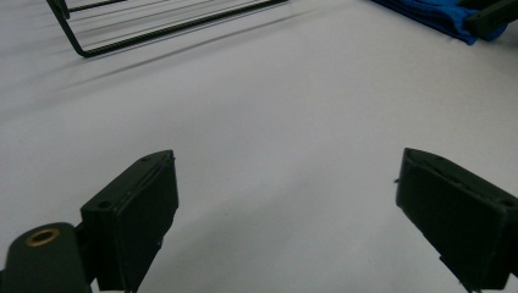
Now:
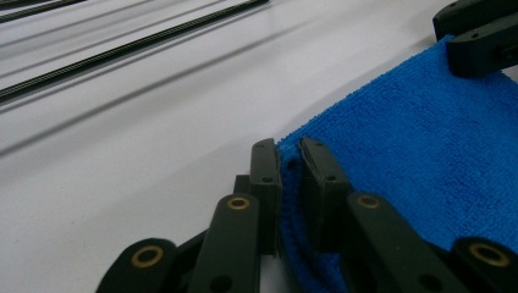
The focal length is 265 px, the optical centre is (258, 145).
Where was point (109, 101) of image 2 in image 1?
[206, 40]
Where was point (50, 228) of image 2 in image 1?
[188, 86]
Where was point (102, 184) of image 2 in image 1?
[210, 71]
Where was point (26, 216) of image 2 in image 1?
[175, 81]
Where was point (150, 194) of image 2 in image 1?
[236, 76]
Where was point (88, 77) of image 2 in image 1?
[192, 30]
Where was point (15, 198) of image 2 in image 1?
[168, 75]
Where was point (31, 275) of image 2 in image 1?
[183, 101]
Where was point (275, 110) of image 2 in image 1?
[298, 46]
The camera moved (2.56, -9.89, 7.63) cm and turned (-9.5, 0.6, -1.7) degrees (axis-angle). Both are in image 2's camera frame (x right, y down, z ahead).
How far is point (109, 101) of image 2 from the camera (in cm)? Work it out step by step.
In image 1: (206, 40)
Lens distortion: small
Without the rotation = (206, 40) rotated by (9.5, -0.6, 1.7) degrees = (203, -17)
Disparity in y = -17 − 101 = -118 px
Pixels from centre = -17 − 145 = -162 px
Depth = (focal length × move down − pixels from centre × move ahead) / disparity = (265 × (-9.89) − (-162) × 7.63) / (-118) = (-2620.85 − (-1236.06)) / (-118) = -1384.79 / (-118) = 11.7 cm
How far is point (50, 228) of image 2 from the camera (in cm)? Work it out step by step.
In image 1: (188, 86)
Lens distortion: small
Without the rotation = (188, 86) rotated by (9.5, -0.6, 1.7) degrees = (184, 35)
Disparity in y = 35 − 228 = -193 px
Pixels from centre = 35 − 145 = -110 px
Depth = (focal length × move down − pixels from centre × move ahead) / disparity = (265 × (-9.89) − (-110) × 7.63) / (-193) = (-2620.85 − (-839.3)) / (-193) = -1781.55 / (-193) = 9.2 cm
